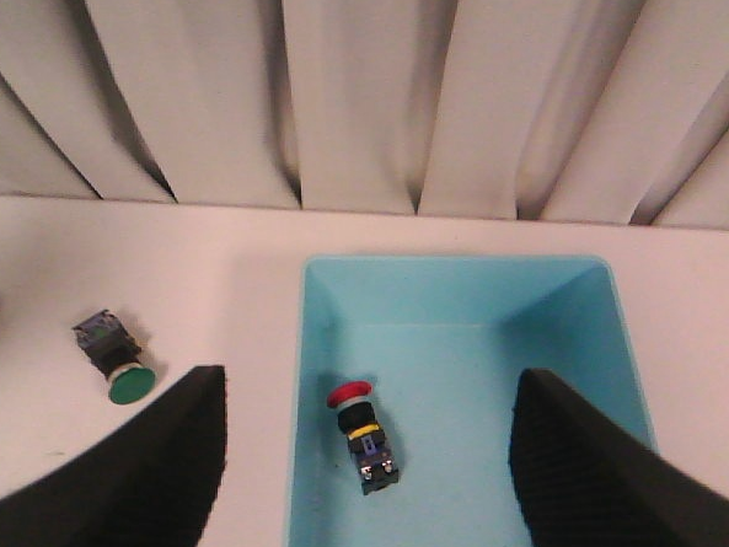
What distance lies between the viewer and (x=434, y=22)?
0.417 m

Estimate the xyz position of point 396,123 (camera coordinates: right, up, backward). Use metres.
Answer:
(0.026, 0.124, -0.498)

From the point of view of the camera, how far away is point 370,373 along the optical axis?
518mm

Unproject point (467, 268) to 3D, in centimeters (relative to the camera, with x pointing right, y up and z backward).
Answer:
(8.0, 0.4, -46.6)

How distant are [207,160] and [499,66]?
267 millimetres

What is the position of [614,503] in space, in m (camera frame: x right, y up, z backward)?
(0.031, -0.028, -0.075)

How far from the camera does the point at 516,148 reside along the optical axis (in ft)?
1.627

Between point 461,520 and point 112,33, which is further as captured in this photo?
point 461,520

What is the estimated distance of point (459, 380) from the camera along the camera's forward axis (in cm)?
51.4

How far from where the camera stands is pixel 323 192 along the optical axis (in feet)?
1.914

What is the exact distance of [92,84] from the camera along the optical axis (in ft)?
1.545

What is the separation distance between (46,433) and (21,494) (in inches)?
19.48

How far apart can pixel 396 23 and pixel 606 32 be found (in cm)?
14.8

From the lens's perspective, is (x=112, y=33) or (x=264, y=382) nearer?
(x=112, y=33)

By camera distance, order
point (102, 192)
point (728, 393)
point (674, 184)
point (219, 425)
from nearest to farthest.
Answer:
point (219, 425) < point (728, 393) < point (674, 184) < point (102, 192)

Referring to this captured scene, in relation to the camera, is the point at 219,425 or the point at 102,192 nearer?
the point at 219,425

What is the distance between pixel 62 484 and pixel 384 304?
17.52 inches

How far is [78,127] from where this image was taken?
508 mm

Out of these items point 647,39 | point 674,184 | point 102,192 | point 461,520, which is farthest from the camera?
point 102,192

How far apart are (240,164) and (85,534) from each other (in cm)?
50.4

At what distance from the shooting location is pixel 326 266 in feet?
1.528

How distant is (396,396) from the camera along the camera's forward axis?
0.508 metres

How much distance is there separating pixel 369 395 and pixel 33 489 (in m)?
0.445
